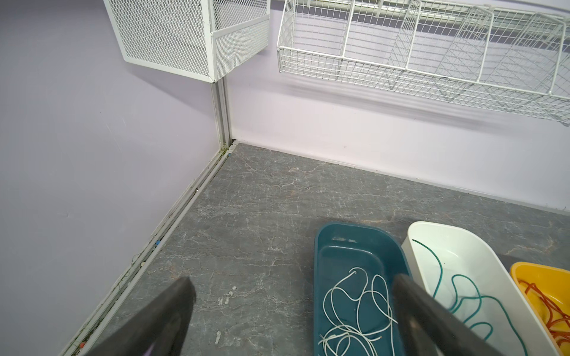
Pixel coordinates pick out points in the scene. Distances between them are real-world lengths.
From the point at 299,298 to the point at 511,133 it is 65.9 centimetres.
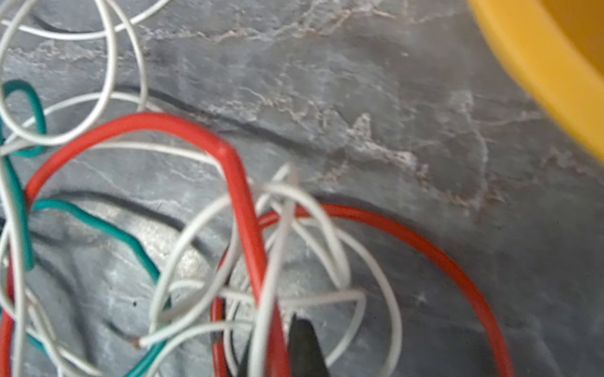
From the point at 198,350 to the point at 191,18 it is 8.8 centimetres.
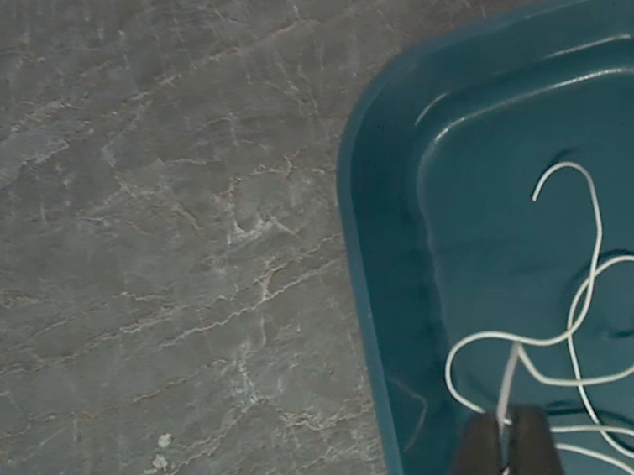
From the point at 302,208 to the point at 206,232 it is 5.3 centimetres.
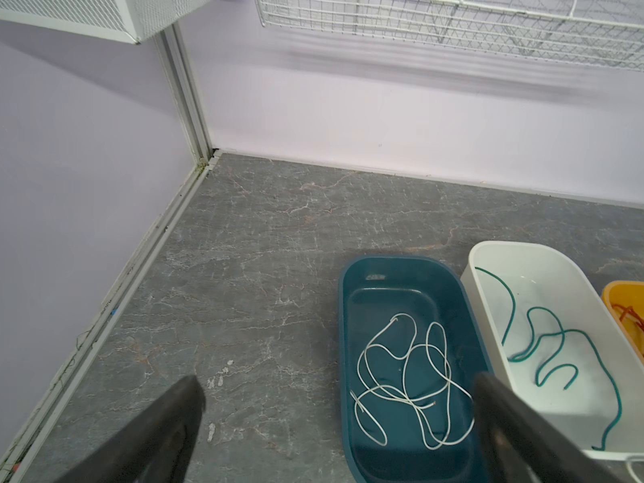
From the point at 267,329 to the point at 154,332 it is 14.7 centimetres.
